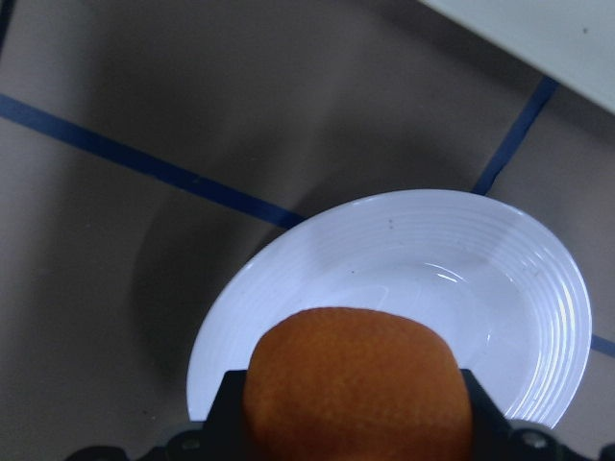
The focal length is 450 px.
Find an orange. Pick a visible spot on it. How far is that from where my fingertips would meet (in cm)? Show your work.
Where the fingertips would meet: at (344, 392), depth ≈ 16.0 cm
Orange: at (357, 384), depth ≈ 13.3 cm
Ahead = object depth − fingertip depth = 13.3 − 16.0 = -2.7 cm
Right of the fingertips ≈ 0.2 cm
Down from the fingertips ≈ -1.2 cm
Straight-line distance = √(ahead² + right² + down²) = √((-2.7)² + 0.2² + (-1.2)²) = 3.0 cm
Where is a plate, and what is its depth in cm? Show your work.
Pixel: (459, 263)
Edges: (214, 303), (589, 310)
Apparent span = √((589 − 214)² + (310 − 303)²) = 375 px
Real span ≈ 20.0 cm
Distance from the camera = focal length × real span / apparent span = 450 × 20.0 / 375 = 24.0 cm
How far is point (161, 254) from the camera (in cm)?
23.4
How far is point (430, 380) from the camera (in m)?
0.134
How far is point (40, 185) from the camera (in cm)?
21.3
